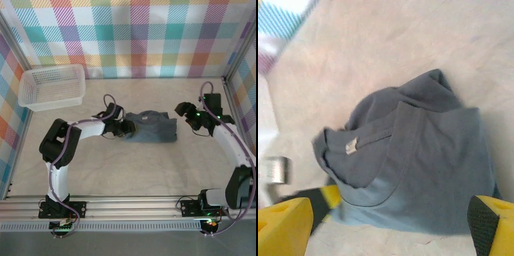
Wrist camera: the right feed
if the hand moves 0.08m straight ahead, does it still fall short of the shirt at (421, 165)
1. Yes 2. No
1.

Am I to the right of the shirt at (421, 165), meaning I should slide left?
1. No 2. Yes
1.

